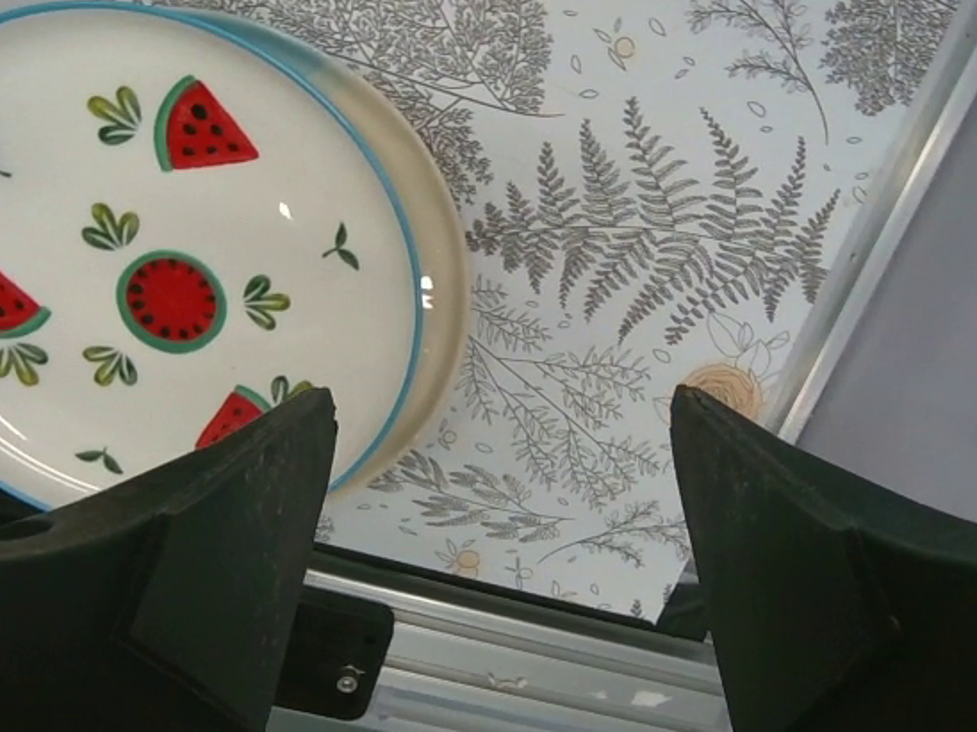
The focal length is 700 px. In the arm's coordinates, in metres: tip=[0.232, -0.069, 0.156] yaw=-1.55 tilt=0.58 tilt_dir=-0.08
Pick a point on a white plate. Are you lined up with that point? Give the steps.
White plate: at (277, 285)
Spot straight below the gripper: (484, 254)
Error right in the image ≈ -0.080 m
Error up in the image ≈ -0.006 m
Image right, in the arm's axes = (cos(yaw), sin(yaw)) = (cos(-1.55), sin(-1.55)) = (0.021, -1.000)
Image up, in the arm's axes = (-sin(yaw), cos(yaw)) = (1.000, 0.021)
Move = error right × image right + error up × image up = -0.080 × (0.021, -1.000) + (-0.006) × (1.000, 0.021) = (-0.008, 0.080) m
New position = tip + move = (0.232, -0.069) + (-0.008, 0.080) = (0.224, 0.011) m
Length of the move = √((-0.008)² + 0.080²) = 0.080 m
Lined up (within 0.02 m)? 0.080 ≥ 0.02, so no
